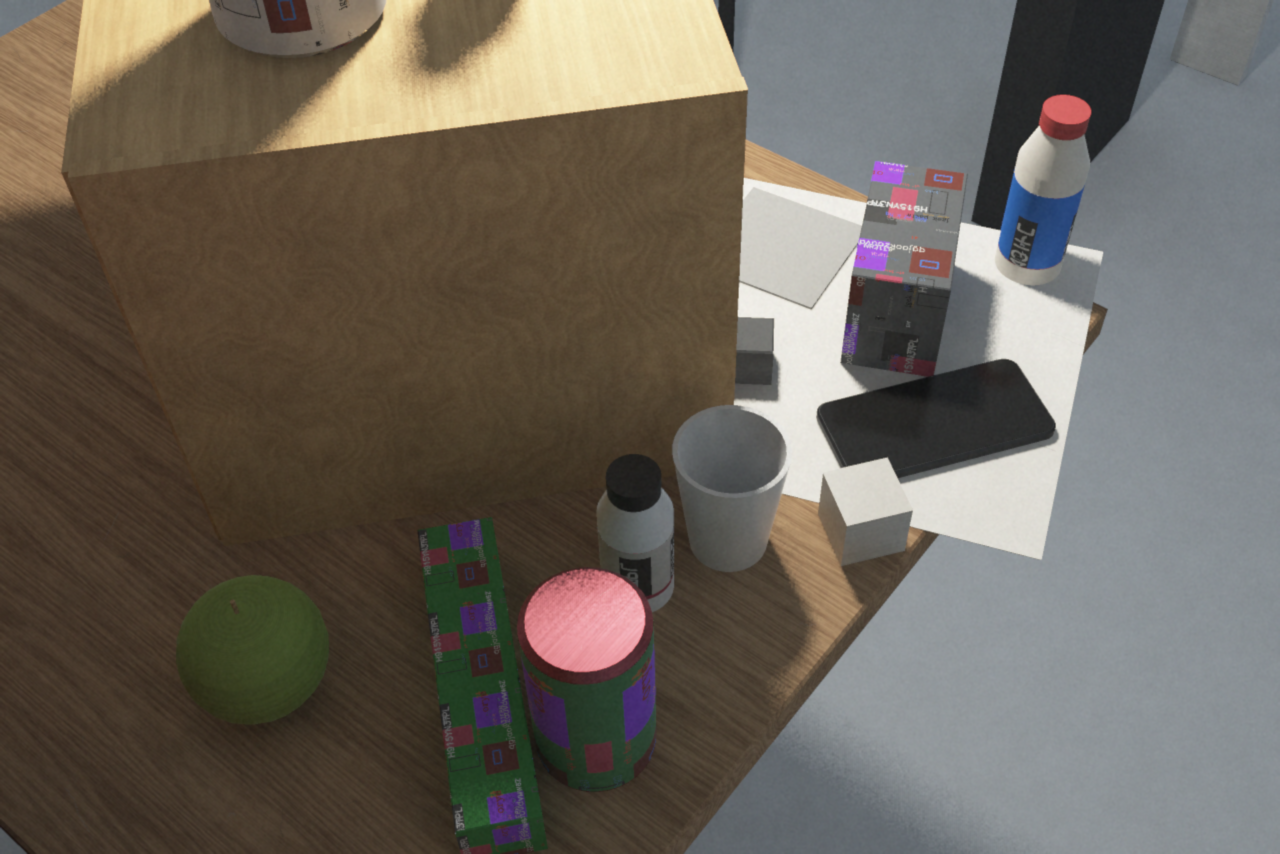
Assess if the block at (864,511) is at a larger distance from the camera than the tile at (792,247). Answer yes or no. no
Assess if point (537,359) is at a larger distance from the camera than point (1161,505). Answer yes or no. no
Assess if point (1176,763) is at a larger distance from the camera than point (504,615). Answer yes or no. yes
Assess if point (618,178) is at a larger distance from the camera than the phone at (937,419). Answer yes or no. no
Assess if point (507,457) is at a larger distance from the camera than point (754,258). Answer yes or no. no
